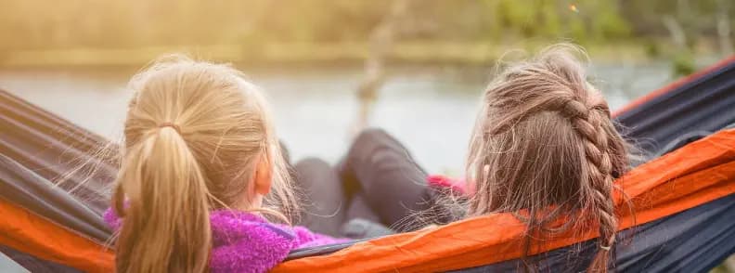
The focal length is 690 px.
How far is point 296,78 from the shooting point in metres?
9.40

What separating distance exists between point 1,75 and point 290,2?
4154 millimetres

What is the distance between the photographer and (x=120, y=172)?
3.42 feet

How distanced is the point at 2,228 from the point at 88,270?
149mm

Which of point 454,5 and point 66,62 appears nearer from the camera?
point 454,5

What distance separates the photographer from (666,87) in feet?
5.40

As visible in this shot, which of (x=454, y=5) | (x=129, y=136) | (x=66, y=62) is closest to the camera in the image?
(x=129, y=136)

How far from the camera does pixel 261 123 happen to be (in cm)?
113

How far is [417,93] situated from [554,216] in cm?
712

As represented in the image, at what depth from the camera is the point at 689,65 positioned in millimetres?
2770

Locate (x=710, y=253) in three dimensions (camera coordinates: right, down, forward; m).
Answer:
(0.67, 0.23, 1.33)

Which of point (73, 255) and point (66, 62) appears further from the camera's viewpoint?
point (66, 62)

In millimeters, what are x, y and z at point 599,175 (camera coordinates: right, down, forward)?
(380, 63, 1124)

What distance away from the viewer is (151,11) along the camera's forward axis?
7.88 m

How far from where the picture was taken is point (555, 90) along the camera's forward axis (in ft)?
3.77

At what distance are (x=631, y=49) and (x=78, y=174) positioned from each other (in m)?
4.93

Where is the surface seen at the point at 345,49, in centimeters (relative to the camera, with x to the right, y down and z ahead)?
(-31, -122, 970)

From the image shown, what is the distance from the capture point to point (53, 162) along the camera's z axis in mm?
1293

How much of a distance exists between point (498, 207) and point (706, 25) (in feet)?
7.90

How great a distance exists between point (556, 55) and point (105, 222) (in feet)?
2.77

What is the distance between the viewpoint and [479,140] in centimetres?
128

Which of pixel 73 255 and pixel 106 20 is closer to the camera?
pixel 73 255

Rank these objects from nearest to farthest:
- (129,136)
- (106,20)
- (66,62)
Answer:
(129,136), (106,20), (66,62)
